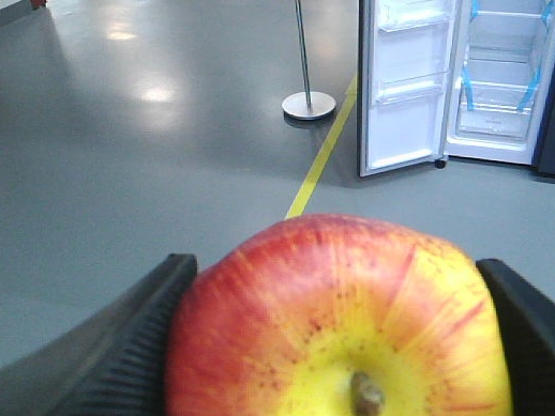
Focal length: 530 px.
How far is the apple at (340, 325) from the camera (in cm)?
9.9
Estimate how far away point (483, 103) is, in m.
2.155
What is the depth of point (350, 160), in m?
2.300
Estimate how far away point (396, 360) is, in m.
0.095
